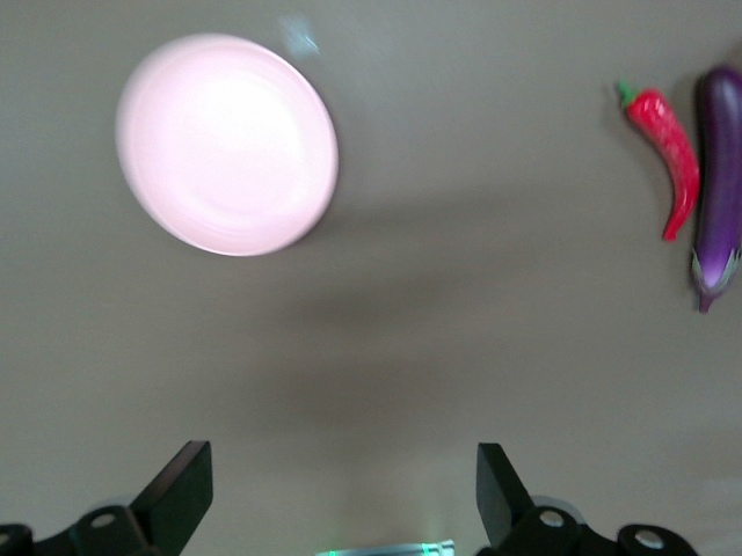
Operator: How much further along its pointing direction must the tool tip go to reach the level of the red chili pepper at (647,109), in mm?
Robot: Around 268 millimeters forward.
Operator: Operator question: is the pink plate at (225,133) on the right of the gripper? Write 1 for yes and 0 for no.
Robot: 0
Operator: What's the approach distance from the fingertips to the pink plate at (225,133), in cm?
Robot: 28.1 centimeters or so.
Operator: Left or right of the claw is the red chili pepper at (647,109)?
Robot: right
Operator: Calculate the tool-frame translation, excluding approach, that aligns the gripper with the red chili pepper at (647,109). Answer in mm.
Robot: Move 263 millimeters right and 201 millimeters up.
